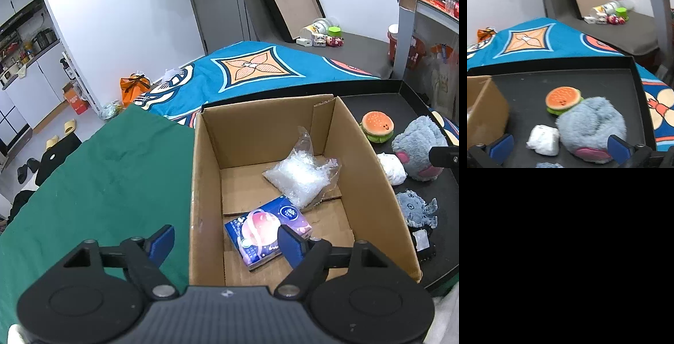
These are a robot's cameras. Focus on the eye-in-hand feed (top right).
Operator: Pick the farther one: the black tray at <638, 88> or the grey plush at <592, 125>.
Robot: black tray
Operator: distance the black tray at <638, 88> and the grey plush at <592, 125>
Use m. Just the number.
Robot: 0.146
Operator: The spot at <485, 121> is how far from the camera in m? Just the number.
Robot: 0.191
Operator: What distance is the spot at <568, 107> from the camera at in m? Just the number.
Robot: 0.248
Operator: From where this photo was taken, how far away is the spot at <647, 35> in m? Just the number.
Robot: 0.535
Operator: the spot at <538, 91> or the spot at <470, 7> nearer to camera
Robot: spot at <538, 91>
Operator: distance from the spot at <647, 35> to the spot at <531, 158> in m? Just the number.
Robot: 0.552
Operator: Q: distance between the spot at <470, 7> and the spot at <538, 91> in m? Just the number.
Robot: 1.325
